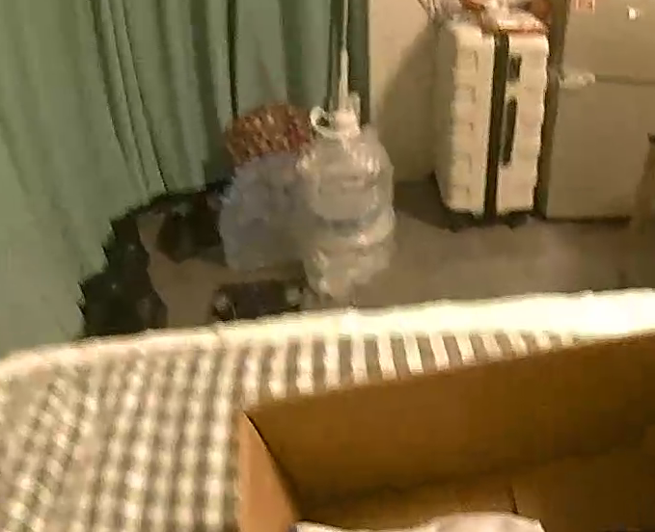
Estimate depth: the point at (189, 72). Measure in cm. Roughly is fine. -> 164 centimeters
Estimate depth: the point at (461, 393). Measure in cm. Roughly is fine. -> 22 centimeters
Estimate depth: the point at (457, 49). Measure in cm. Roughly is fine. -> 134 centimeters
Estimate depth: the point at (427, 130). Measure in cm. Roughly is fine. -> 179 centimeters
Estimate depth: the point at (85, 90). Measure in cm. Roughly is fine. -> 141 centimeters
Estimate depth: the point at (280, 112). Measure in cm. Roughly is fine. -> 174 centimeters
